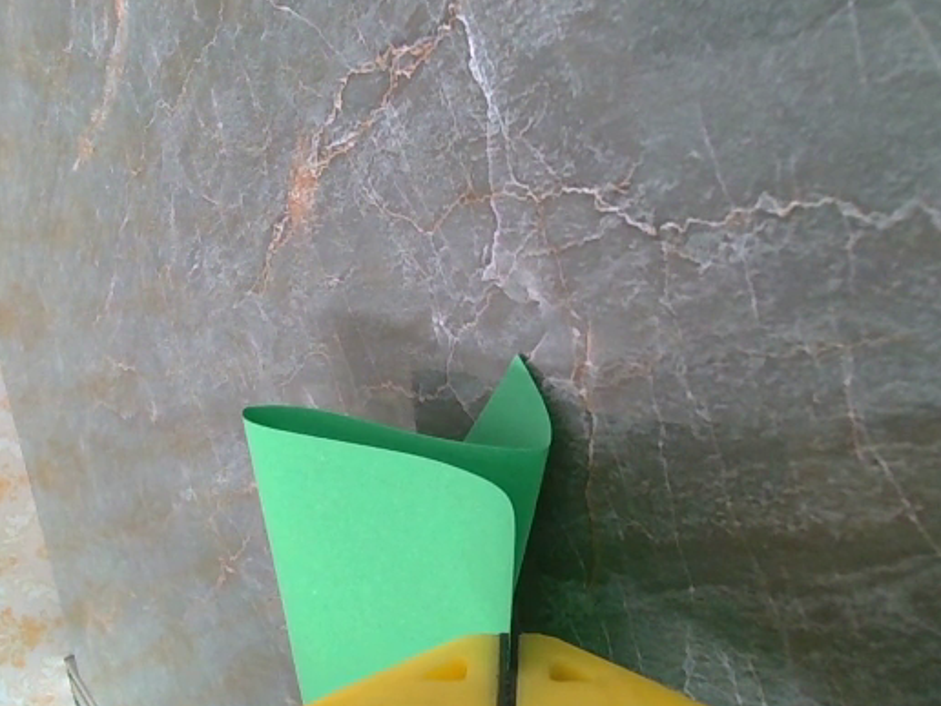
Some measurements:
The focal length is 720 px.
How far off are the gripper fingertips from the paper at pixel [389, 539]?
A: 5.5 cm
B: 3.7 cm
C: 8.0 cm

B: 3.7 cm

